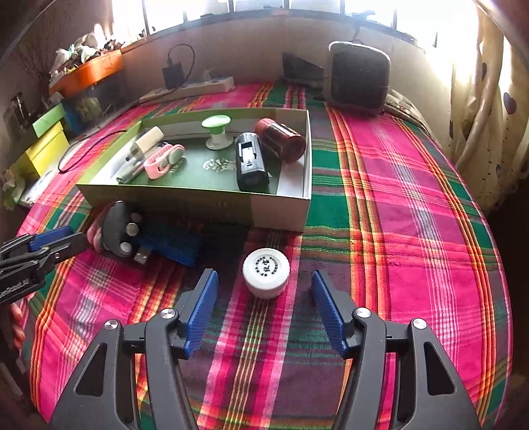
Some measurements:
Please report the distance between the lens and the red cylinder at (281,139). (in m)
0.179 meters

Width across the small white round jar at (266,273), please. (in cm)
2.7 centimeters

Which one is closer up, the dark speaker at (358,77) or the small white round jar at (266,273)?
The small white round jar

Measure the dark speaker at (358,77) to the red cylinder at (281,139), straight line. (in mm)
231 millimeters

